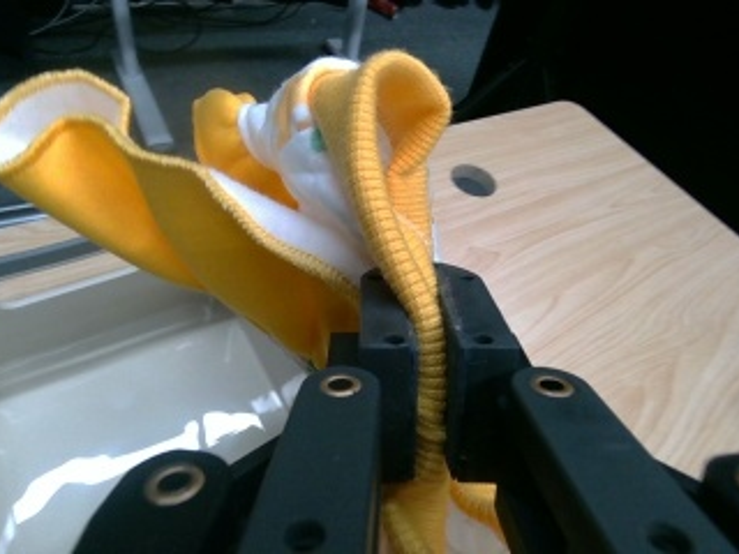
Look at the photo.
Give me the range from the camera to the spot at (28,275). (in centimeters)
29.0
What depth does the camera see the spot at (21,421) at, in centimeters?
28.9
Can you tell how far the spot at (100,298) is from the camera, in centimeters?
30.9
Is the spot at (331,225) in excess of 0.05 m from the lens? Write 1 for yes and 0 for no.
1
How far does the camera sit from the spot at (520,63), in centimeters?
145.7
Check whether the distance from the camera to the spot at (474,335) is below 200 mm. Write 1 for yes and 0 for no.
1
